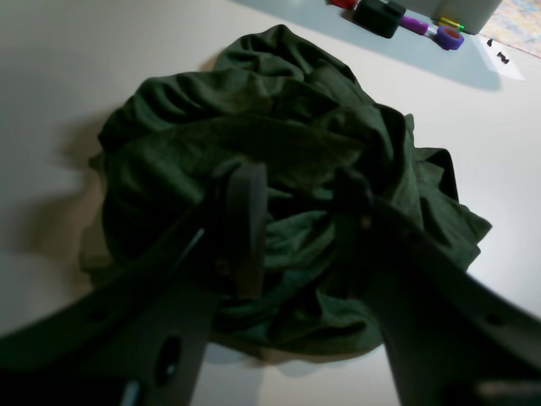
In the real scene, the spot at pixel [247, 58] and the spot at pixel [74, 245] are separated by 9.8 inches, point to point.
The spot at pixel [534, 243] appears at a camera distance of 11.5 inches.
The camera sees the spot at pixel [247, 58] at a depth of 13.4 inches.
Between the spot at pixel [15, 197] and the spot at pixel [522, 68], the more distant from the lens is the spot at pixel [522, 68].
